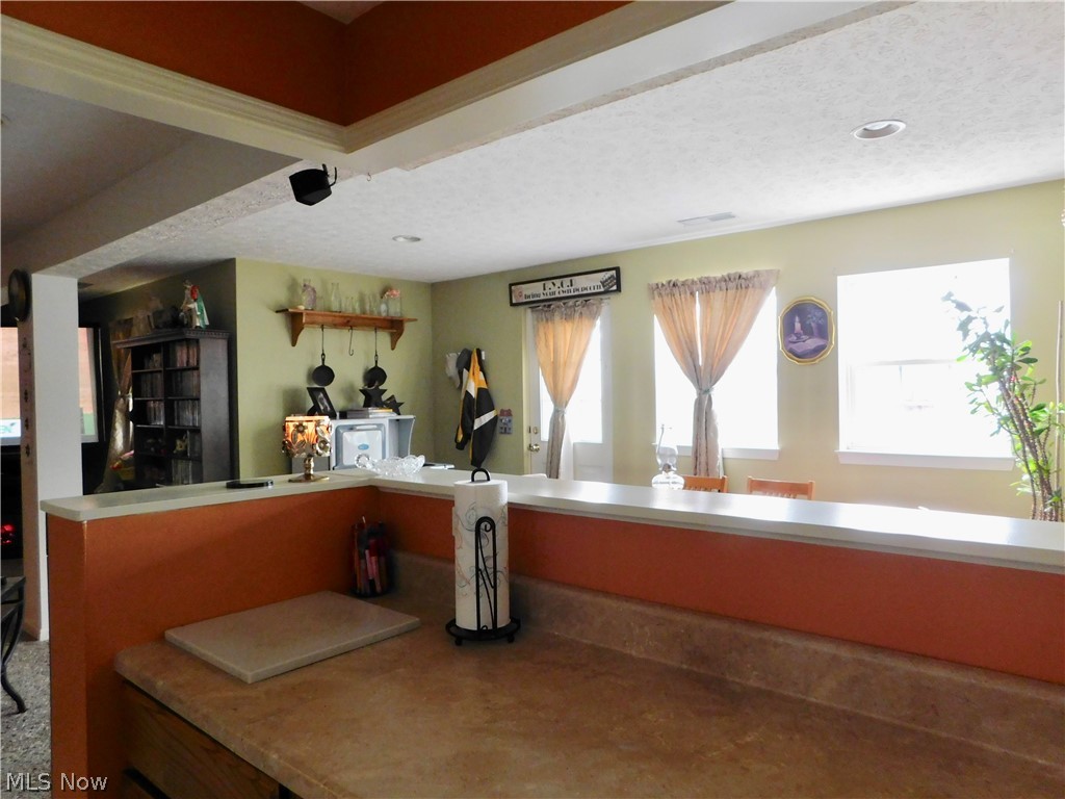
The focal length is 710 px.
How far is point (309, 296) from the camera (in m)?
5.60
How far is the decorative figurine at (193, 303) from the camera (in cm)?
539.4
